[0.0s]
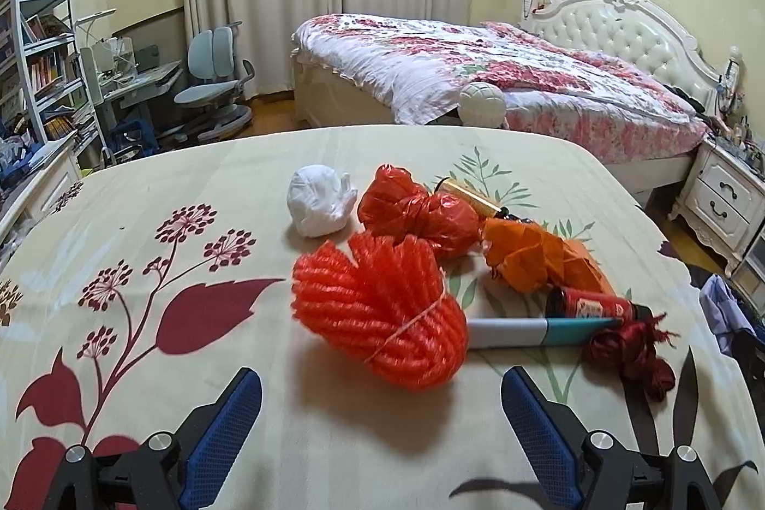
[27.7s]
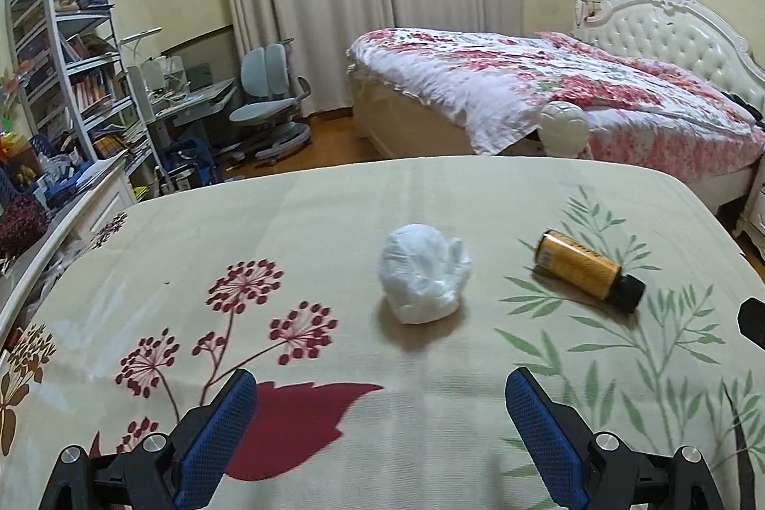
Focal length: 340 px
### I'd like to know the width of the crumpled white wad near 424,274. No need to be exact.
roughly 0.05 m

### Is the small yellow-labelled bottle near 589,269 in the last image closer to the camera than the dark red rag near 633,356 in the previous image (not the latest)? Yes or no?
no

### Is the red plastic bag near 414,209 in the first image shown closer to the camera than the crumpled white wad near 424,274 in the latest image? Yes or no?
no

